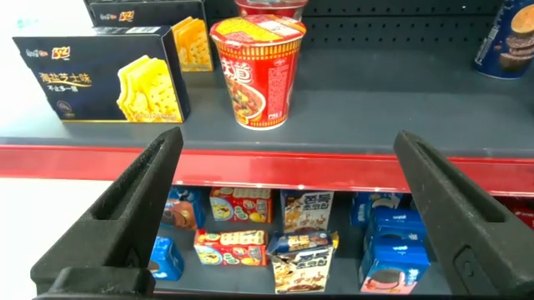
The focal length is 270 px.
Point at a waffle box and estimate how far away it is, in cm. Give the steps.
Location: (104, 67)
Edges: (36, 76), (181, 74)
Span in the image = √((181 − 36)² + (76 − 74)²) = 145 px
Physical span ≈ 15.8 cm
Distance = focal length × physical span ÷ span in the image = 270 × 15.8 ÷ 145 = 29.4 cm
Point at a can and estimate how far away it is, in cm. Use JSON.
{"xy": [256, 38], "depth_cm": 24.6}
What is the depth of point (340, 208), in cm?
68.1
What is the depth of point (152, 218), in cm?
9.4
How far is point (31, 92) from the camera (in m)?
0.38
